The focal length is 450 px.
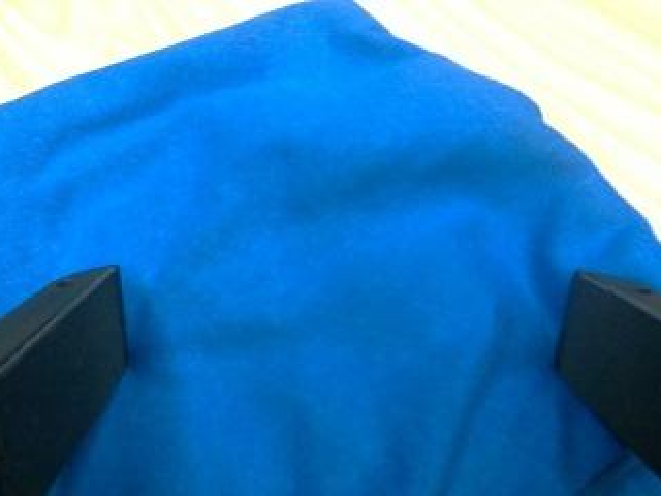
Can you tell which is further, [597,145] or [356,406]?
[597,145]

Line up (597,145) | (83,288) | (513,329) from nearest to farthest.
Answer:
(83,288) < (513,329) < (597,145)

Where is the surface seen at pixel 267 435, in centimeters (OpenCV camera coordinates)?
(-1.1, 3.2, 7.6)

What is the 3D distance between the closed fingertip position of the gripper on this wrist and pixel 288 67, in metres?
0.06

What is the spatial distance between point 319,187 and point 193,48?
0.05 meters

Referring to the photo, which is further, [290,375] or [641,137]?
[641,137]

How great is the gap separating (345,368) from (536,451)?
0.114ft

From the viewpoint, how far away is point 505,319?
89mm

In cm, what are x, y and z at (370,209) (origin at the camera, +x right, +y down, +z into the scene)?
(0.8, -0.8, 9.6)

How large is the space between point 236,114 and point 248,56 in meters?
0.02

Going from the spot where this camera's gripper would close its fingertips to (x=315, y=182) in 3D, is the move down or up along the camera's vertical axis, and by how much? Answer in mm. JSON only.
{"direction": "up", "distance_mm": 20}

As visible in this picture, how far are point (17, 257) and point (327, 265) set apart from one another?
62 millimetres

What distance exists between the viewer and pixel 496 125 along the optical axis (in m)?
0.10

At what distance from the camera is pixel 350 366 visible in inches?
3.23

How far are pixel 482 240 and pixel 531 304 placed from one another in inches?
0.61

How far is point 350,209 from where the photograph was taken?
3.75 inches

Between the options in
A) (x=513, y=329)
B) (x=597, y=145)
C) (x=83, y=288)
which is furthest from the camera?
(x=597, y=145)

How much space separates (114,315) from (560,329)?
3.18 inches

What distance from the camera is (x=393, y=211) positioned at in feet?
0.31

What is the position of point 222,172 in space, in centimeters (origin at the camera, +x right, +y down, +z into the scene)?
(-2.4, -1.7, 9.7)

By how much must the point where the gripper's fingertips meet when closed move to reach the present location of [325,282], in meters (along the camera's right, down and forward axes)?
(-0.001, 0.000, -0.024)

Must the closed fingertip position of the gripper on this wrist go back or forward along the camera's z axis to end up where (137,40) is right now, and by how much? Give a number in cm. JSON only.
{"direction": "forward", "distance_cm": 3.3}

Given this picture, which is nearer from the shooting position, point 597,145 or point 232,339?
point 232,339

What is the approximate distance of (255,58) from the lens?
11.6 cm

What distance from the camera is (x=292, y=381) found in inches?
3.15

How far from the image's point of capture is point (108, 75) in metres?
0.10

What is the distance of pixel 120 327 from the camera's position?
0.08 meters
